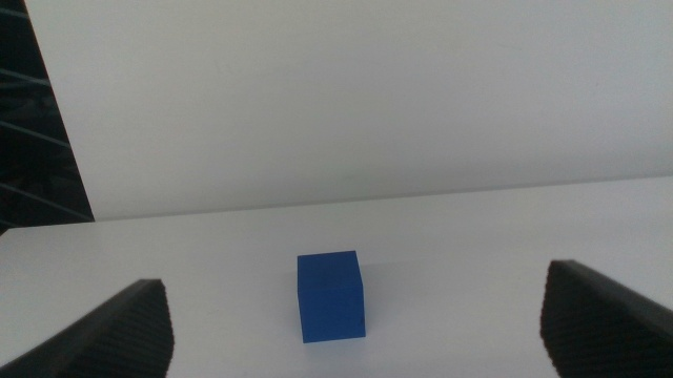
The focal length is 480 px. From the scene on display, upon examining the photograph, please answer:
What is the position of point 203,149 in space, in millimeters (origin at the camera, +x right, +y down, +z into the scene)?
(-165, -49, 593)

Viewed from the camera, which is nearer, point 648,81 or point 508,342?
point 508,342

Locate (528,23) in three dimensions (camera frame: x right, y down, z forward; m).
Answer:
(0.225, -0.194, 0.560)

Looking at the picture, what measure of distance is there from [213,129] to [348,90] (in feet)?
0.561

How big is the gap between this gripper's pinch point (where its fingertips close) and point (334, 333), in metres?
0.266

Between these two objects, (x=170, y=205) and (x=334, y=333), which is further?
(x=170, y=205)

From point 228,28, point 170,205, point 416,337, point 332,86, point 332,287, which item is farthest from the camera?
point 170,205

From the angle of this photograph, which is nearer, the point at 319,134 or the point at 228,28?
the point at 228,28

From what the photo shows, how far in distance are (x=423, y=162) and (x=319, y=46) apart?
0.657 ft

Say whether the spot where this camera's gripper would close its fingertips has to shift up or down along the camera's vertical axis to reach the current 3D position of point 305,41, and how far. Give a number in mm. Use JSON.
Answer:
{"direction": "up", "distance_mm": 201}

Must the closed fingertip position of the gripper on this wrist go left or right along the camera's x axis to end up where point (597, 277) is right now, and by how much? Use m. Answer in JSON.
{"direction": "right", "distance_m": 0.052}

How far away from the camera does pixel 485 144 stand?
62.1cm

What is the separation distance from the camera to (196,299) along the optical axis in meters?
0.431

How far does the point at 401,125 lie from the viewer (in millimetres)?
601

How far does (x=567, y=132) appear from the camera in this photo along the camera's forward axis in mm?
624

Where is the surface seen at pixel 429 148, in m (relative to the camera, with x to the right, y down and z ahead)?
(0.121, -0.053, 0.617)

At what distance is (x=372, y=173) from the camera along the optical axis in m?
0.626

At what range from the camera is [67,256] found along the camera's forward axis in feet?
1.661

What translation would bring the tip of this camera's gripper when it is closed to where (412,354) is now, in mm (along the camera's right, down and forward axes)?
(54, 94, 241)

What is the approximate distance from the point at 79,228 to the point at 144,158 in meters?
0.110

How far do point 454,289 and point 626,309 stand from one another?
348 millimetres

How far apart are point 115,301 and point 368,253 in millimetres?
393

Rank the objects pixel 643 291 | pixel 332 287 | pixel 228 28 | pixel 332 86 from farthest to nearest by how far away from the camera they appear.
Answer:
pixel 332 86, pixel 228 28, pixel 643 291, pixel 332 287

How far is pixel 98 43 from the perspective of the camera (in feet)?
1.741

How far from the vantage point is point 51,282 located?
464 mm

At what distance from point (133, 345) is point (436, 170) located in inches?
22.13

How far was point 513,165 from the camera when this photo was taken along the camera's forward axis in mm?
638
